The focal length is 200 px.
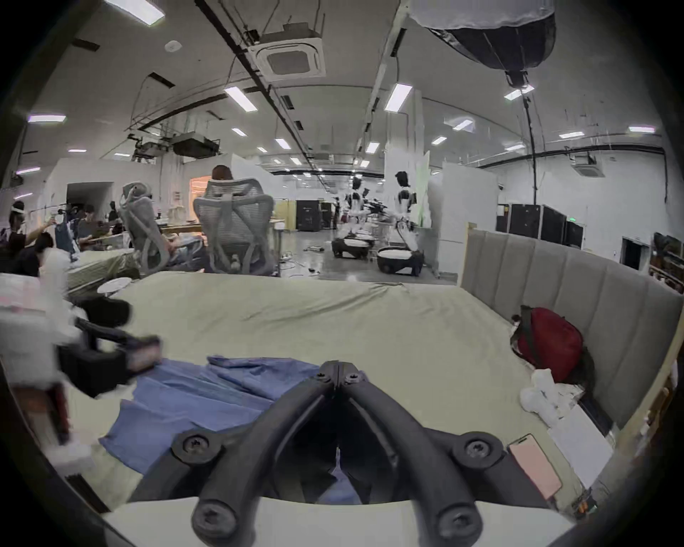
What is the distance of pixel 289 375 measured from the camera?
404mm

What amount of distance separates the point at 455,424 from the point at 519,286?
2.012ft

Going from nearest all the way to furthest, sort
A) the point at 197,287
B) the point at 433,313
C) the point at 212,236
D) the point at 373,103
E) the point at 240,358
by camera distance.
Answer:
the point at 240,358 → the point at 433,313 → the point at 197,287 → the point at 212,236 → the point at 373,103

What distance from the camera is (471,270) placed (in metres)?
0.946

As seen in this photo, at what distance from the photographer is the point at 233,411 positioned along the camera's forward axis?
0.953 feet

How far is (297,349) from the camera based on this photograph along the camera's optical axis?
51.0cm

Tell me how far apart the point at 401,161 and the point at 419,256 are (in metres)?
3.832

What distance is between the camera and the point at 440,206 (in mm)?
2789

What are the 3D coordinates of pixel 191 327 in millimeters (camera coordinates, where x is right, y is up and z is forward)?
(-490, -175, 530)

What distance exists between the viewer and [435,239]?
298.1 cm

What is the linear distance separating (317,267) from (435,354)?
106.94 inches

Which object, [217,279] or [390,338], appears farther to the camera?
[217,279]

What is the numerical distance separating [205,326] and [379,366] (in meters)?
0.546

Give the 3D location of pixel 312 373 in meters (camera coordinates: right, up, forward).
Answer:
(-0.067, -0.224, 0.419)

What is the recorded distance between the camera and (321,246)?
4.632 m

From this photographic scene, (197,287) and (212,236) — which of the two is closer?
(197,287)

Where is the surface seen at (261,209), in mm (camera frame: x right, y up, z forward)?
(-462, 368, 1073)

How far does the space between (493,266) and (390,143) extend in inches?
224.61

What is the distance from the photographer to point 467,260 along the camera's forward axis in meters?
0.990

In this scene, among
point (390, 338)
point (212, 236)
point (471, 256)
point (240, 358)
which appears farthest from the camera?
point (212, 236)

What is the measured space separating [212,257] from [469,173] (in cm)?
335.6

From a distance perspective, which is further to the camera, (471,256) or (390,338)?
(471,256)

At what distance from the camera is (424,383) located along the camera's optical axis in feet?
1.319
